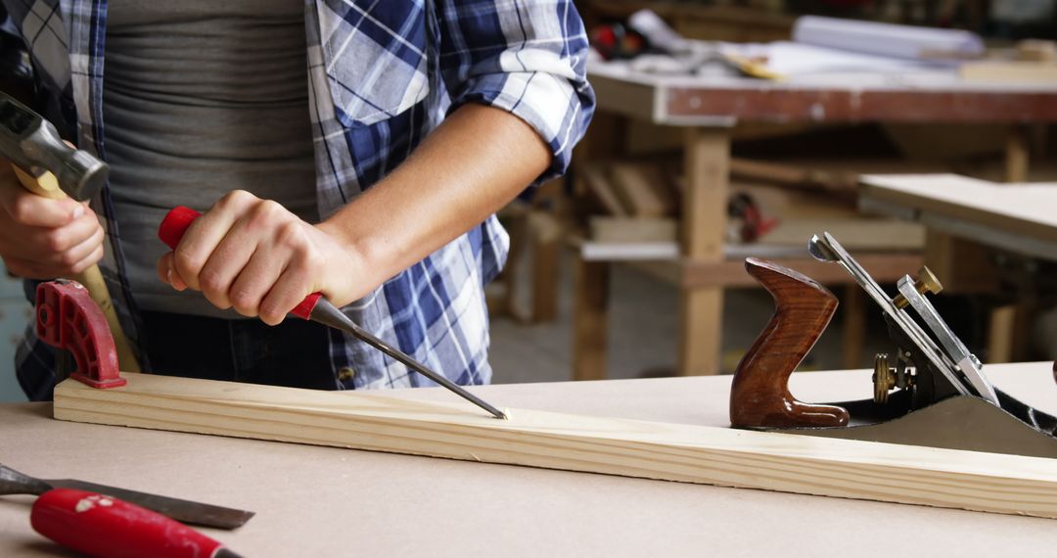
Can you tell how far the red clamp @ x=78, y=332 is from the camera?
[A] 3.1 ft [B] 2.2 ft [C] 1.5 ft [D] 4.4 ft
D
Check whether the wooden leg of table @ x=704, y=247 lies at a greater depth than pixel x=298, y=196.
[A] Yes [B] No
A
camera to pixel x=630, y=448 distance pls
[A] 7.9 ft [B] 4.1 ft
B
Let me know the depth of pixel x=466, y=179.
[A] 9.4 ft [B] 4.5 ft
B
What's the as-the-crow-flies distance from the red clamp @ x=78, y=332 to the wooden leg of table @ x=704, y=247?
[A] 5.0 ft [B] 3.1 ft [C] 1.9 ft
A
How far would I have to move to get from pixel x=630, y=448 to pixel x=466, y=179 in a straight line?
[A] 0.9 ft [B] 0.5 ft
A
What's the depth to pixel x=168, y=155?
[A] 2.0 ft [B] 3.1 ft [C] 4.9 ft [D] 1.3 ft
C
